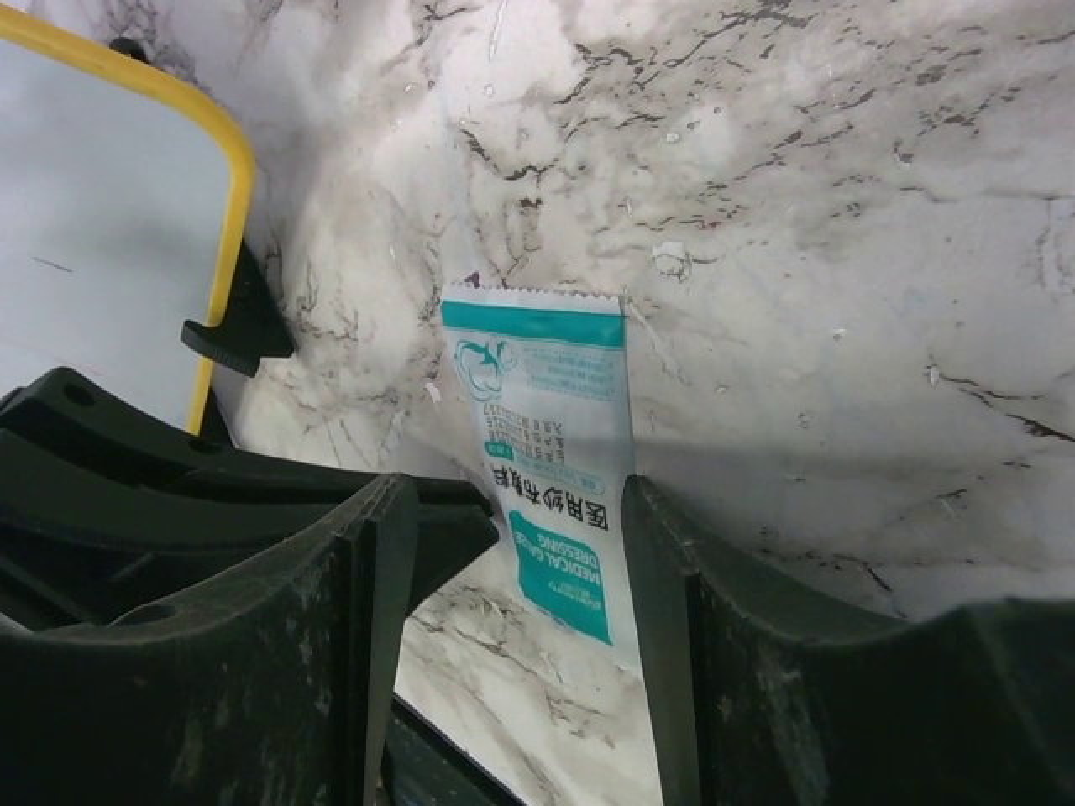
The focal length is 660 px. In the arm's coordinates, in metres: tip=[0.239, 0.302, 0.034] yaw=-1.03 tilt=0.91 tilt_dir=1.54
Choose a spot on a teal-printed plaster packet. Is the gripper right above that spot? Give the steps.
Teal-printed plaster packet: at (540, 360)
Going straight down, the gripper lands at: (582, 461)
Offset right in the image ~ -0.014 m
Offset up in the image ~ 0.024 m
Image right, in the arm's axes = (cos(yaw), sin(yaw)) = (cos(-1.03), sin(-1.03)) = (0.515, -0.857)
Image up, in the arm's axes = (-sin(yaw), cos(yaw)) = (0.857, 0.515)
Move = offset right * image right + offset up * image up = -0.014 * (0.515, -0.857) + 0.024 * (0.857, 0.515) = (0.013, 0.024) m
Target = tip + move = (0.239, 0.302) + (0.013, 0.024) = (0.252, 0.326) m
Length of the move = sqrt(0.013**2 + 0.024**2) = 0.027 m
Lined up (within 0.02 m)? 0.027 >= 0.02, so no
